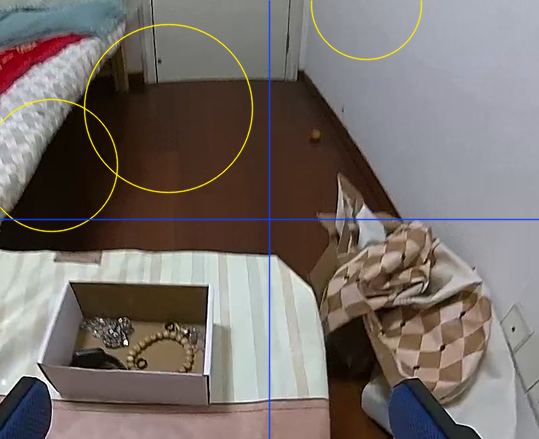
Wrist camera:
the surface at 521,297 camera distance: 29.3 in
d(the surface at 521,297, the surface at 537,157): 11.4 in
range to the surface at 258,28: 88.3 in
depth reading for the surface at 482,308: 29.1 in
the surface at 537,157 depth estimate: 27.1 in
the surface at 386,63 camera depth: 52.7 in
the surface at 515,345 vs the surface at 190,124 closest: the surface at 515,345
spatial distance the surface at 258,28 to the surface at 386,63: 46.0 in
